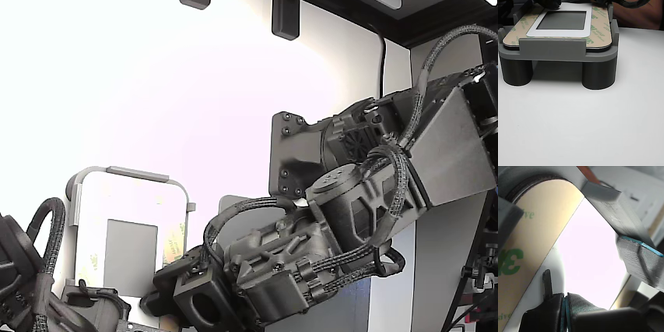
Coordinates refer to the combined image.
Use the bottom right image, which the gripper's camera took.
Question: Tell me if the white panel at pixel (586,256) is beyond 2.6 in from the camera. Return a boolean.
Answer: True

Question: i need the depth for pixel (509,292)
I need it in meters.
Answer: 0.099 m

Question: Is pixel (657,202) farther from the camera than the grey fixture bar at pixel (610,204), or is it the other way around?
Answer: Pixel (657,202)

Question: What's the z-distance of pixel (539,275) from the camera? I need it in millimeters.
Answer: 111 mm

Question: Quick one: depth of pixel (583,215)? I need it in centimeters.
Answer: 11.7 cm

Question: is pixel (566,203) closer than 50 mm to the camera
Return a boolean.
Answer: False

